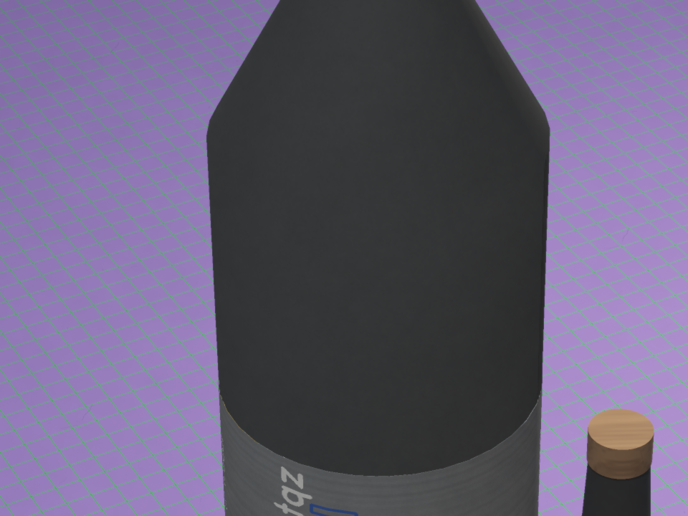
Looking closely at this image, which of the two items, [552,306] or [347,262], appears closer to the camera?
[347,262]

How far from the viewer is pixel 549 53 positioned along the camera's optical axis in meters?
2.002

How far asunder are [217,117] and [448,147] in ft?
0.216

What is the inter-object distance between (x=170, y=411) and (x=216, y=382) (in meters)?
0.038

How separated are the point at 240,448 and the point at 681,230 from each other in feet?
3.596

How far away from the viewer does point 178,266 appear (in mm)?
1793

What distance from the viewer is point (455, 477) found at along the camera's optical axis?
736 millimetres

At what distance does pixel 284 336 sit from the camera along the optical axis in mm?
713

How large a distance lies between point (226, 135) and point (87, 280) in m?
1.083

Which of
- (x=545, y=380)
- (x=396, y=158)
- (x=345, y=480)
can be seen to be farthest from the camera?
(x=545, y=380)

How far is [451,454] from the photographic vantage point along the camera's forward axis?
73.1cm

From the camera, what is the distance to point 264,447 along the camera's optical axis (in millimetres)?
740

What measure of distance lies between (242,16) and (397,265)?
1.374m

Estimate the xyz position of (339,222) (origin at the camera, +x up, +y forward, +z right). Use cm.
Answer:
(0.9, 68.6, -0.1)

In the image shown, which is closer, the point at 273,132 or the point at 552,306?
the point at 273,132

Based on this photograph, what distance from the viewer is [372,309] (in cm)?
69.9

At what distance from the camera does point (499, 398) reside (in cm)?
73.1

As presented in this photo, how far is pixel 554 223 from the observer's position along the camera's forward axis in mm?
1826

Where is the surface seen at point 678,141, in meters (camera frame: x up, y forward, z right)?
(0.079, 1.904, 0.226)

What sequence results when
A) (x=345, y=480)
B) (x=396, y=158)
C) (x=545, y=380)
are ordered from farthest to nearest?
(x=545, y=380) → (x=345, y=480) → (x=396, y=158)

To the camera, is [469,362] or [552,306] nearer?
[469,362]

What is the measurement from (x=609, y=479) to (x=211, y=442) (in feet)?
1.364

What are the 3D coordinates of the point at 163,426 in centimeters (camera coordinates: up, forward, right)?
(-9.9, 165.8, -10.6)
